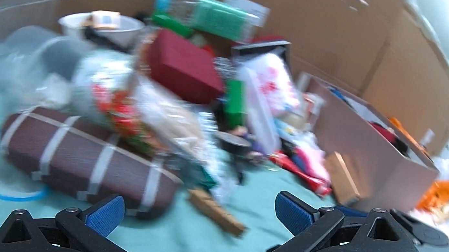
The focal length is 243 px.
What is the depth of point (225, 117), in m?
0.287
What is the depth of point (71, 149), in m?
0.161
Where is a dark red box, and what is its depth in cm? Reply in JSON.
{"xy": [183, 71], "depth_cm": 23.5}
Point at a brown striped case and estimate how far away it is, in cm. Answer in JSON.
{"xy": [85, 157], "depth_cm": 16.3}
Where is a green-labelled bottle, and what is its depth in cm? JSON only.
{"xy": [217, 13], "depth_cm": 33.6}
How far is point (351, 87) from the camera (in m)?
0.529
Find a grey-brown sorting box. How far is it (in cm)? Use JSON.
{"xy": [378, 145], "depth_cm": 28.5}
